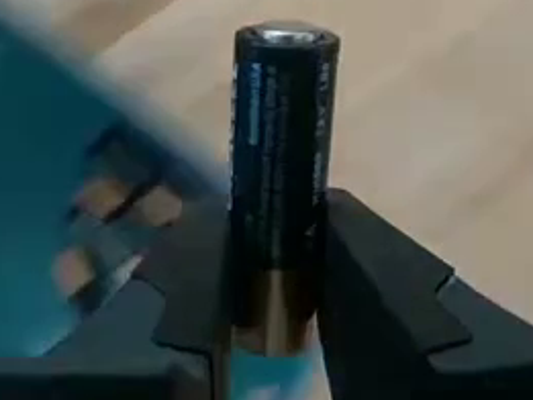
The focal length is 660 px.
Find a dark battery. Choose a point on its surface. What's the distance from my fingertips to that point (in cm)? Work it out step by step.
Where the fingertips would meet: at (280, 225), depth ≈ 11.0 cm
Dark battery: at (284, 145), depth ≈ 8.5 cm
Forward = object depth - fingertip depth = 8.5 - 11.0 = -2.5 cm
Right of the fingertips ≈ -0.2 cm
Down from the fingertips ≈ -1.4 cm
Total distance = √(forward² + right² + down²) = √((-2.5)² + (-0.2)² + (-1.4)²) = 2.9 cm
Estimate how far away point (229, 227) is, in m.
0.090
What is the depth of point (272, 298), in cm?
9.1
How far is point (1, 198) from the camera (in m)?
0.289
